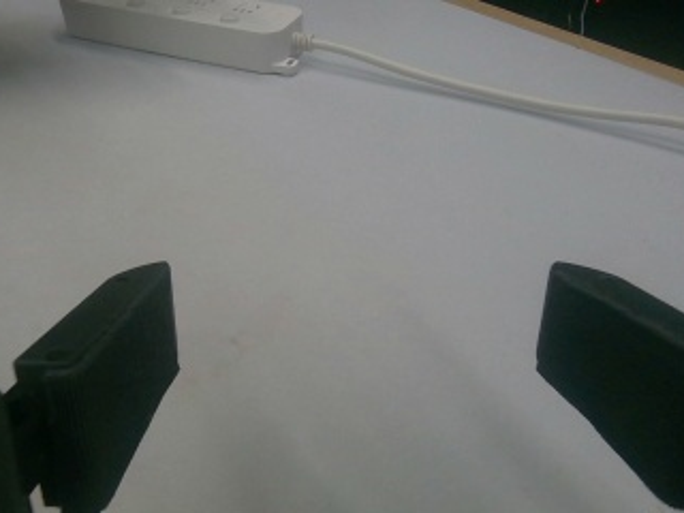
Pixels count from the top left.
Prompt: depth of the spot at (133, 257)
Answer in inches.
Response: Roughly 8.1 in.

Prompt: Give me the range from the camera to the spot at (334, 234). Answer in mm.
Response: Approximately 230 mm.

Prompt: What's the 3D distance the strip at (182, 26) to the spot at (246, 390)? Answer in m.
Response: 0.302 m

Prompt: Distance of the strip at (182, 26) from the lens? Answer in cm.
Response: I'd say 34.6 cm.

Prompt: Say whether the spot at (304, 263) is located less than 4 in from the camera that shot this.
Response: no

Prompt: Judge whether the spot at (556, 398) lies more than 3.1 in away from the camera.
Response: yes

